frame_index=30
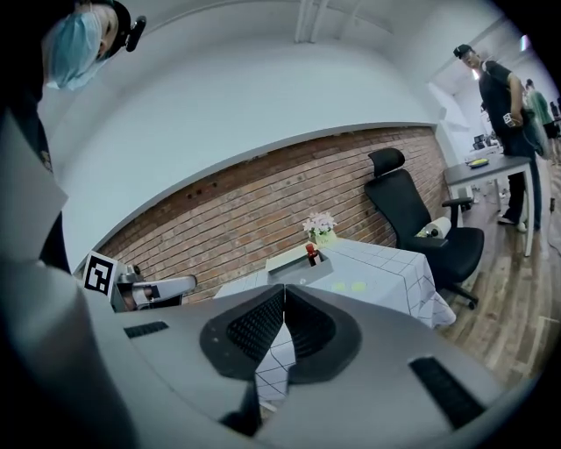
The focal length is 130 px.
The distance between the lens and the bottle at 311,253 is 50.7 cm.
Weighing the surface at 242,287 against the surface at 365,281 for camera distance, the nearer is the surface at 365,281.
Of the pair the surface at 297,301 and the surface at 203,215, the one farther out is the surface at 203,215.
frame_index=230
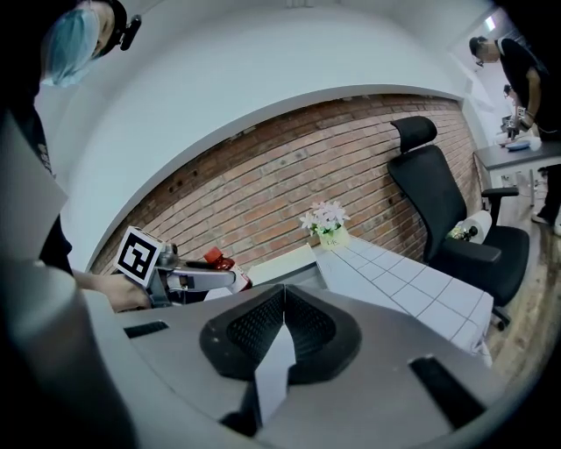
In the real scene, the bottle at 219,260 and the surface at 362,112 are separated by 99.2 cm, point to point.
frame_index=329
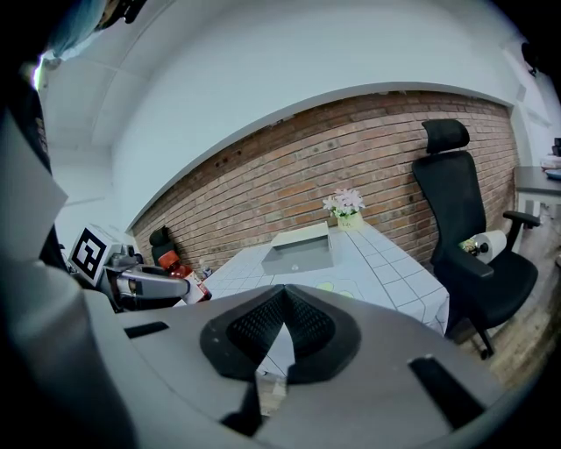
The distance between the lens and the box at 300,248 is 54.5 cm.
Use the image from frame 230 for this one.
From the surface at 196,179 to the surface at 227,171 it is 18.9 cm.
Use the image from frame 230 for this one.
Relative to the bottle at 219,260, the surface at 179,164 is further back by 33.7 cm.
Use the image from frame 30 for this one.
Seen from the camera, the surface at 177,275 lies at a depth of 76.9 cm.
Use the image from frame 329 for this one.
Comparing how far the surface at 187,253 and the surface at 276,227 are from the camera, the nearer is the surface at 276,227.
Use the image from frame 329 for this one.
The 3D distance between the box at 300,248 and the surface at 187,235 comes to 112.9 cm.
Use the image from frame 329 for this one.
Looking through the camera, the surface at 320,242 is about 51.2 cm away.
